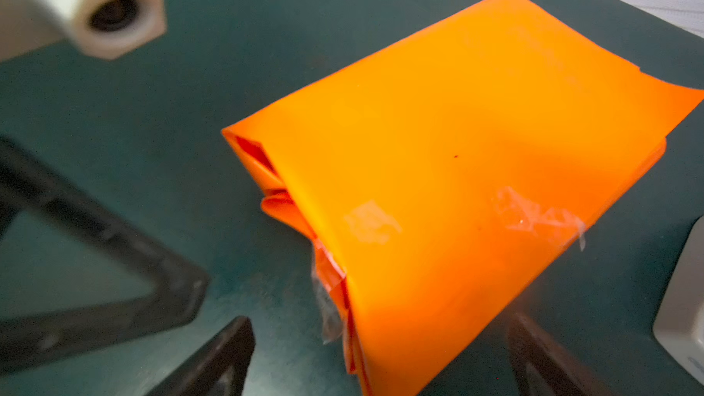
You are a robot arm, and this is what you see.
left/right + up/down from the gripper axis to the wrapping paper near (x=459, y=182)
Right 44 millimetres, then up 28 millimetres
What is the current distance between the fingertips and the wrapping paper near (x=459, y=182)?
Roughly 78 millimetres
